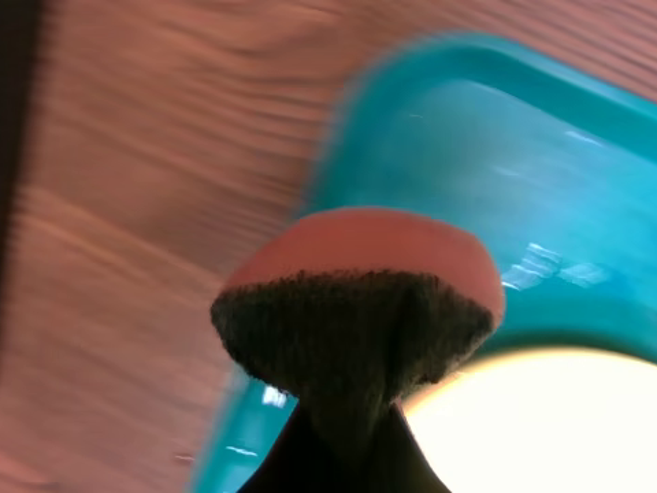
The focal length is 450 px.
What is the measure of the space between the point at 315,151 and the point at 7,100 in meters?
0.143

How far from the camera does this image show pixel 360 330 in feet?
0.251

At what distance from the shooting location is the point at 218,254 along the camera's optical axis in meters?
0.213

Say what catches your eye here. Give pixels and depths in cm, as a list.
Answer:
- sponge (357, 308): 7.7 cm

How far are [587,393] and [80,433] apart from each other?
264 millimetres

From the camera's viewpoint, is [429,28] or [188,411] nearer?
[429,28]

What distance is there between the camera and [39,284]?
0.761 feet

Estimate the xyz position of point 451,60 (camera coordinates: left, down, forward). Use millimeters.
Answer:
(-50, -75, 177)

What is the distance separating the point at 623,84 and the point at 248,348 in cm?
17.4

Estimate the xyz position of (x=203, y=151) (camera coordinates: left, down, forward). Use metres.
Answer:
(0.056, -0.043, 0.203)

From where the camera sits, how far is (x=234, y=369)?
0.740 ft

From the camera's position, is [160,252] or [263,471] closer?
[263,471]

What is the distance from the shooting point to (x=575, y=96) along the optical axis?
0.166 metres

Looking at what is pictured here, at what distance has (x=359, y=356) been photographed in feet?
0.246

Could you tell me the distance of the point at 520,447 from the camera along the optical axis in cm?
20.7

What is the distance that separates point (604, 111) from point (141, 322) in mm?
228

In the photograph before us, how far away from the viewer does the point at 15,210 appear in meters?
0.224

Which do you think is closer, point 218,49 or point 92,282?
point 218,49
